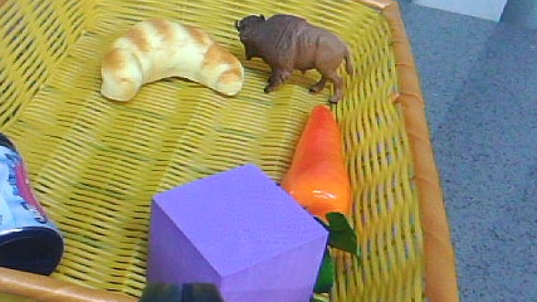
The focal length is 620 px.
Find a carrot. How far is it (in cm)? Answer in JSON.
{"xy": [316, 179], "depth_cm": 34.8}
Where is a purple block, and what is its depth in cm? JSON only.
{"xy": [229, 229], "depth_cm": 28.0}
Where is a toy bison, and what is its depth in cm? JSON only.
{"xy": [291, 44], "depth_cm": 46.0}
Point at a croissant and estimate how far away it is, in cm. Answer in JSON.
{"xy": [160, 48], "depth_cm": 45.6}
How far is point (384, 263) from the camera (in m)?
0.311
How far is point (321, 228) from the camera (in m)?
0.282
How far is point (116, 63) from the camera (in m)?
0.438
